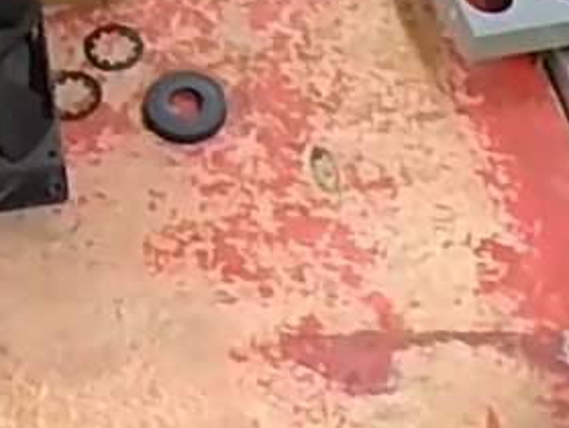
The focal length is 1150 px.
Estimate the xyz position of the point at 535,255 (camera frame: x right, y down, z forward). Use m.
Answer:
(0.088, 0.014, 0.416)

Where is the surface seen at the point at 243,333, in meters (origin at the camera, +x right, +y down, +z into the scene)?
(-0.014, 0.040, 0.388)

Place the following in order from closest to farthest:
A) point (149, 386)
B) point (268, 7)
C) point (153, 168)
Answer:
point (149, 386)
point (153, 168)
point (268, 7)

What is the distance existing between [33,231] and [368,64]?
0.15m

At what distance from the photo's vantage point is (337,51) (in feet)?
1.50

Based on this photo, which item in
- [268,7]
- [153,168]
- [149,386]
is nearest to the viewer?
[149,386]

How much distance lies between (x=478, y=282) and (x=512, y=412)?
0.05 m

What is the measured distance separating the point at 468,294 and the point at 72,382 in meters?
0.14

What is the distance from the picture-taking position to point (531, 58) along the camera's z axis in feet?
1.51

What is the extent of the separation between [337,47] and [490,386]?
14.7 centimetres

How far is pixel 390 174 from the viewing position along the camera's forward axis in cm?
42.8

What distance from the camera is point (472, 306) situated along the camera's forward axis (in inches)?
15.87

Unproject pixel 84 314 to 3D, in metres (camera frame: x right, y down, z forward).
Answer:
(-0.067, 0.034, 0.385)

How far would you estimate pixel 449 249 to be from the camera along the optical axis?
0.41 meters

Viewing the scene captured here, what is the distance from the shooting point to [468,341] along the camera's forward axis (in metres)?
0.40

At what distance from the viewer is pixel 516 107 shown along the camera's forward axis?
0.45 m

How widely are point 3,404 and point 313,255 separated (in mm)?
117

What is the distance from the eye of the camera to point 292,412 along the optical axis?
1.236 ft

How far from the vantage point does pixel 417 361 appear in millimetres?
391

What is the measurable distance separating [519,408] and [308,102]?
136 mm

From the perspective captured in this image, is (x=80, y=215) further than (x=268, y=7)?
No

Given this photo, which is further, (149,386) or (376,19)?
(376,19)

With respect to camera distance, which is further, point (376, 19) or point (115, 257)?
point (376, 19)
